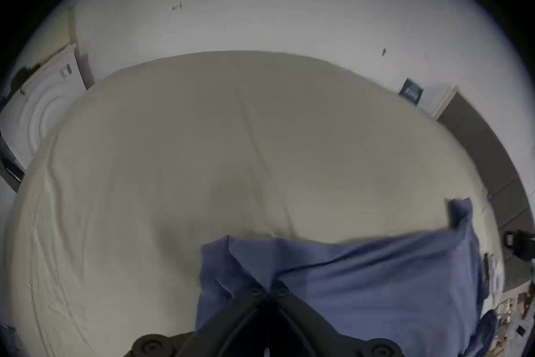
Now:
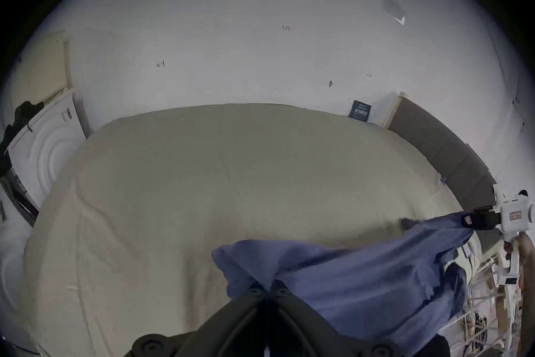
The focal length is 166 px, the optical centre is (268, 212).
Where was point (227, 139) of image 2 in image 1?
[256, 75]
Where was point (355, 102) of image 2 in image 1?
[408, 81]
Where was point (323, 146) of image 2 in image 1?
[392, 115]
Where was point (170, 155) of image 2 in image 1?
[161, 92]
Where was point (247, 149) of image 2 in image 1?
[289, 90]
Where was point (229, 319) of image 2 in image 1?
on the gripper
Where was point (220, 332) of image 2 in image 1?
on the gripper
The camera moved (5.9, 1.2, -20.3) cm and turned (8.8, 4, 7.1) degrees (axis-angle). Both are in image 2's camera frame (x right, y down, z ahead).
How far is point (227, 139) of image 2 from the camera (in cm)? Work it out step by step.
Same point in image 1: (256, 75)
Lens distortion: too large to triangulate
Estimated depth ≈ 50.7 cm
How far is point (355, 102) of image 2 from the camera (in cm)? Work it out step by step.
Same point in image 1: (408, 81)
Lens distortion: too large to triangulate
Estimated depth ≈ 87.6 cm
